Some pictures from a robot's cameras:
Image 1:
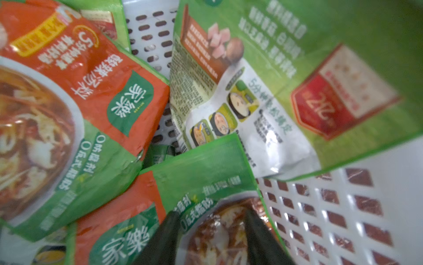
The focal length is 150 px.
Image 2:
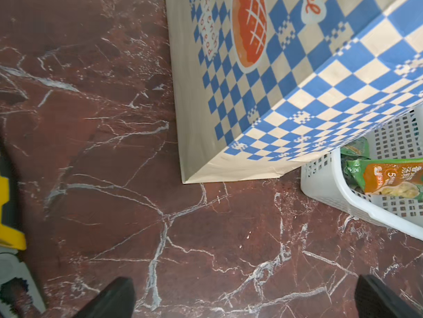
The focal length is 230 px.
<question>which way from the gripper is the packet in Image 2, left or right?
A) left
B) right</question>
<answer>B) right</answer>
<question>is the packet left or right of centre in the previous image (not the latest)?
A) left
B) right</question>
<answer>A) left</answer>
